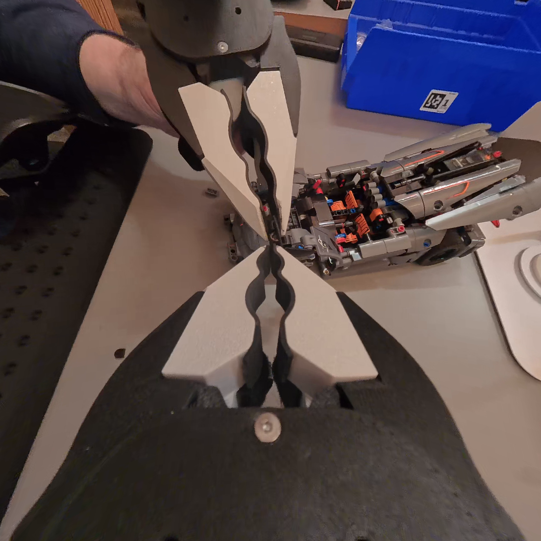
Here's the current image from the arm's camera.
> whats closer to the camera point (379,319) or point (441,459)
point (441,459)
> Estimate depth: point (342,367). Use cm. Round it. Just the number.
7
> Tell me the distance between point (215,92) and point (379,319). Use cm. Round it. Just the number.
24
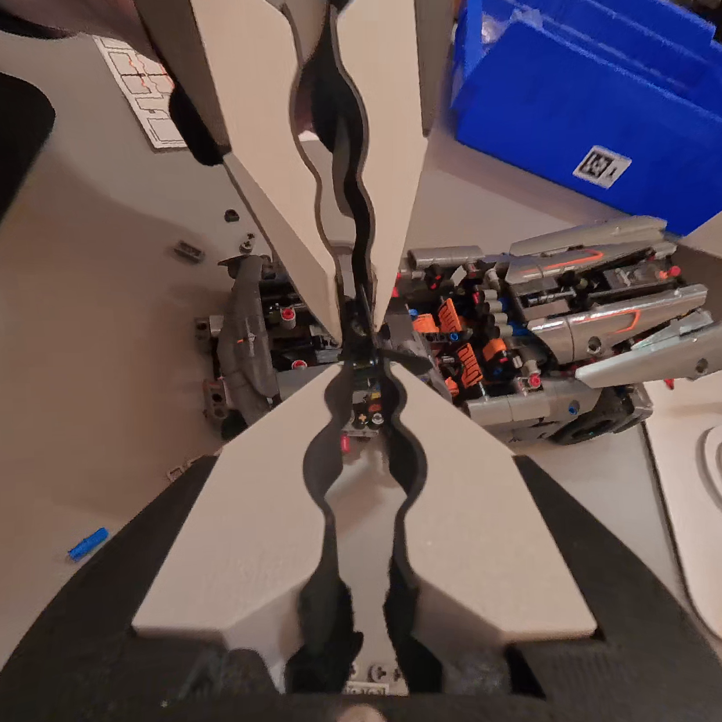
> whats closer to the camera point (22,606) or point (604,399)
point (22,606)
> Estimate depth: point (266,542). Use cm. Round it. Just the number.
7
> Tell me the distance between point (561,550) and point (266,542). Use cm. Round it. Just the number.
5
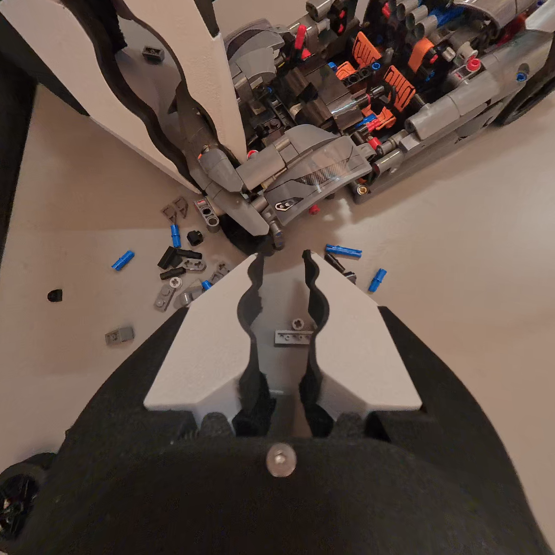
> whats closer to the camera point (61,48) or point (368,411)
point (368,411)
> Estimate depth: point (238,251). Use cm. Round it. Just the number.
18
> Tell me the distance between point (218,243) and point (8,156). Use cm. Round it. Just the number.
17
